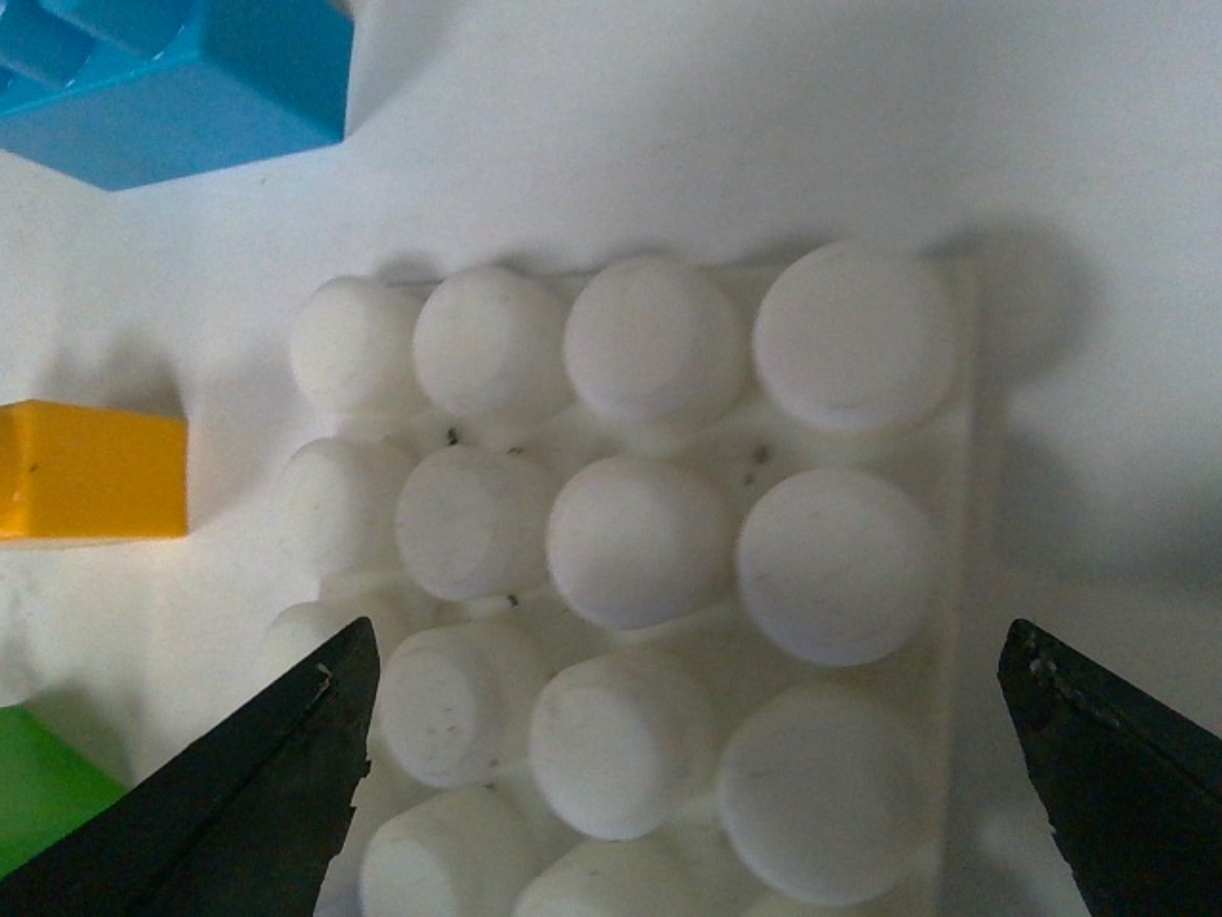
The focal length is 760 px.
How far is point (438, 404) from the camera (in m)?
0.134
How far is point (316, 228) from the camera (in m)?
0.182
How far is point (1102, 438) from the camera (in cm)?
10.4
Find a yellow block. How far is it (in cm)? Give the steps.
Location: (86, 472)
Opposite edges: (93, 409), (93, 539)
Apparent size = 539 - 409 = 130 px
Real size ≈ 3.2 cm
Distance = focal length × real size / apparent size = 760 × 3.2 / 130 = 18.7 cm
